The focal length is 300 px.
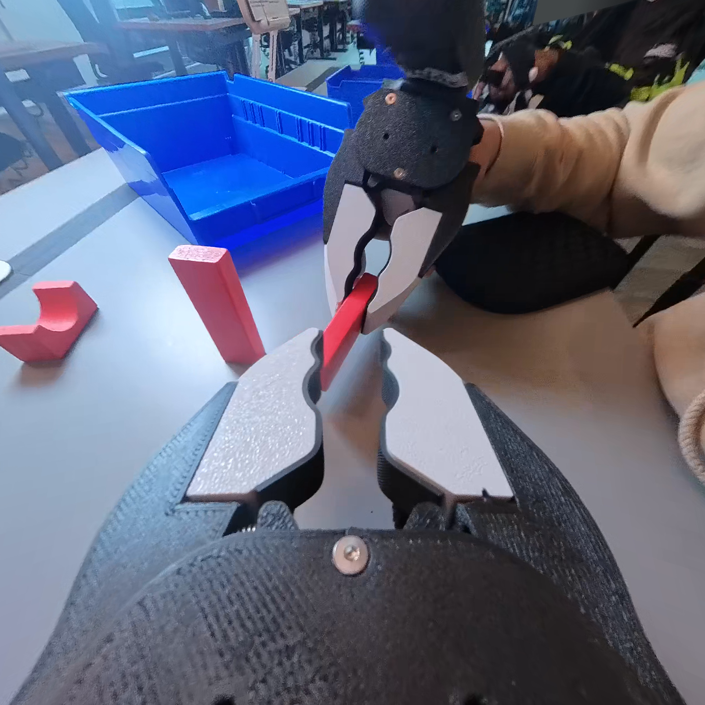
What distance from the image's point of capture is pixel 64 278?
29.3cm

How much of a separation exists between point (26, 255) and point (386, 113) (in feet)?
1.312

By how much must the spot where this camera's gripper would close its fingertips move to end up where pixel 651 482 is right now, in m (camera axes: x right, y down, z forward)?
(0.174, 0.084, 0.028)

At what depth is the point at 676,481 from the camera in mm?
172

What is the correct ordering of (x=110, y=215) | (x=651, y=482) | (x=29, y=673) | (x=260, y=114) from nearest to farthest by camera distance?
(x=29, y=673)
(x=651, y=482)
(x=110, y=215)
(x=260, y=114)

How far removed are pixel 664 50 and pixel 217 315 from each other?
3.448 ft

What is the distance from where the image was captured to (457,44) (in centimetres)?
12.1

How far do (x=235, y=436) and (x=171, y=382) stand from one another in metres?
0.173

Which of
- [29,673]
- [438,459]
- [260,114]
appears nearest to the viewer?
[438,459]

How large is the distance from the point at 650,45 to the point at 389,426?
1.062 meters

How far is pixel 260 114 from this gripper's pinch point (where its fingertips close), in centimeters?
45.2

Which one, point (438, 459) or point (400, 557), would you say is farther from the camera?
point (438, 459)

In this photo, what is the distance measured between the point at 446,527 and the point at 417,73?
0.210m

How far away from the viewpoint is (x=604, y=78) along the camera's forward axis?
0.636 metres

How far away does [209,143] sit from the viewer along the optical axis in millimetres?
473

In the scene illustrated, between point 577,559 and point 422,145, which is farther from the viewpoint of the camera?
point 422,145

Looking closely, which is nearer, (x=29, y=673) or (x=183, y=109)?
(x=29, y=673)

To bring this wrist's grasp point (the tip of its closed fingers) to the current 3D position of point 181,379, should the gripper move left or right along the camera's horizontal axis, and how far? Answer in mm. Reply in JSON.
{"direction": "left", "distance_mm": 125}

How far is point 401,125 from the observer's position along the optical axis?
0.178m

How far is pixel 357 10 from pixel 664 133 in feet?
1.095

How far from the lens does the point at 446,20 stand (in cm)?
10.5

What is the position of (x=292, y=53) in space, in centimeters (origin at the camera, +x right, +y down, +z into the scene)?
(-86.5, -430.2, 426.0)

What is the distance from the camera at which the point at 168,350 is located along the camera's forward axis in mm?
235

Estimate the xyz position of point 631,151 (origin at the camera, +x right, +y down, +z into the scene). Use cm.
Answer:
(26.9, -19.4, 28.5)

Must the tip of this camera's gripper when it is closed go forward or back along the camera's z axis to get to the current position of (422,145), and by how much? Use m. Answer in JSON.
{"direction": "forward", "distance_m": 0.033}

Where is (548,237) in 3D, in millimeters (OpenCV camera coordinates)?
(200, -117, 301)

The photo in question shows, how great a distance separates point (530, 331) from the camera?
247 mm
